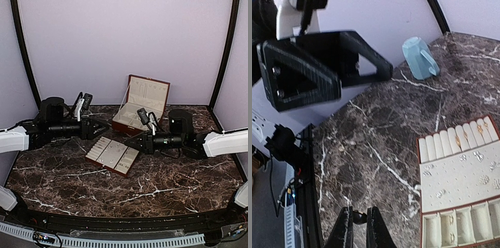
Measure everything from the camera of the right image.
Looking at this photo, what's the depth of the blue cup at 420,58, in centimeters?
About 46.0 cm
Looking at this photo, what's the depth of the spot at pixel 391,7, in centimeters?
About 58.0 cm
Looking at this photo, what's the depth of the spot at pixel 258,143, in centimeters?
About 66.3 cm
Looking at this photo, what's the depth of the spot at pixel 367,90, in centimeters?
About 64.0 cm
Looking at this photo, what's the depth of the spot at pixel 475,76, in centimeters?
About 40.1 cm
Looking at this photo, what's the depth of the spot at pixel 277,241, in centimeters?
About 34.4 cm
